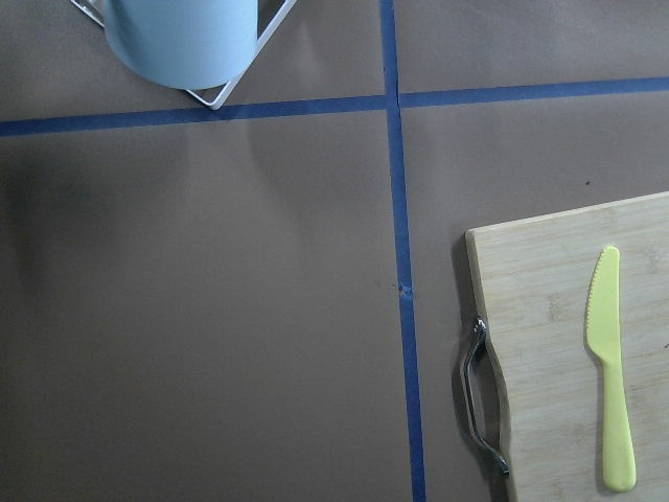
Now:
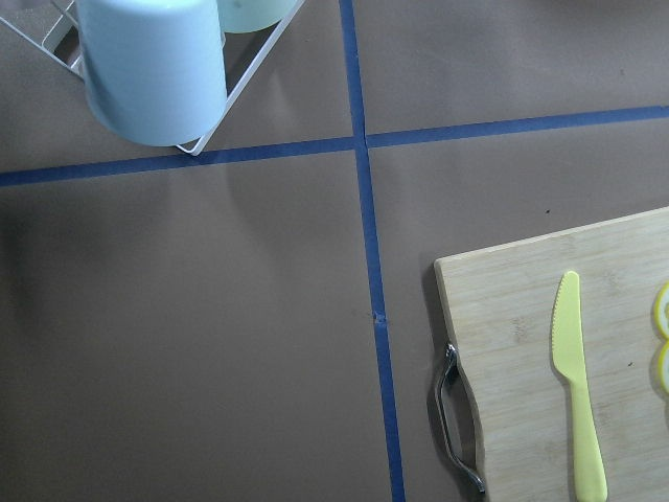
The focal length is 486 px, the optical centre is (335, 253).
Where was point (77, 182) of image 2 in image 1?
[88, 134]
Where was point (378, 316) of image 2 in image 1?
[404, 288]
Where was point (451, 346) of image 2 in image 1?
[480, 322]
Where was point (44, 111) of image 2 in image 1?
[53, 55]
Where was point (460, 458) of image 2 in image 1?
[484, 437]
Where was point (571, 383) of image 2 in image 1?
[604, 363]
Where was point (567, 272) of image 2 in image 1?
[606, 247]
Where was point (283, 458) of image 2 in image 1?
[300, 432]
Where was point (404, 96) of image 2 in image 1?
[441, 53]
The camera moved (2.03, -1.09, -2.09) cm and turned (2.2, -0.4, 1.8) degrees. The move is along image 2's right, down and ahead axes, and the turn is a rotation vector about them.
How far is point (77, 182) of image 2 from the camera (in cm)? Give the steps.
In image 1: (88, 134)
Lens distortion: small
With the camera's turn undone = (88, 134) rotated by (-2.2, 0.4, -1.8) degrees = (91, 162)
Disparity in y = 162 − 182 = -20 px
Pixels from centre = 162 − 253 = -91 px
Depth = (focal length × move down − pixels from centre × move ahead) / disparity = (486 × (-1.09) − (-91) × (-2.09)) / (-20) = (-529.74 − 190.19) / (-20) = -719.93 / (-20) = 36.0 cm
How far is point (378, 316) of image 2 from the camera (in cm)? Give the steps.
In image 1: (404, 288)
Lens distortion: small
With the camera's turn undone = (404, 288) rotated by (-2.2, 0.4, -1.8) degrees = (409, 305)
Disparity in x = 409 − 378 = 31 px
Pixels from centre = 409 − 335 = 74 px
Depth = (focal length × move right − pixels from centre × move ahead) / disparity = (486 × 2.03 − 74 × (-2.09)) / 31 = (986.58 − (-154.66)) / 31 = 1141.24 / 31 = 36.8 cm
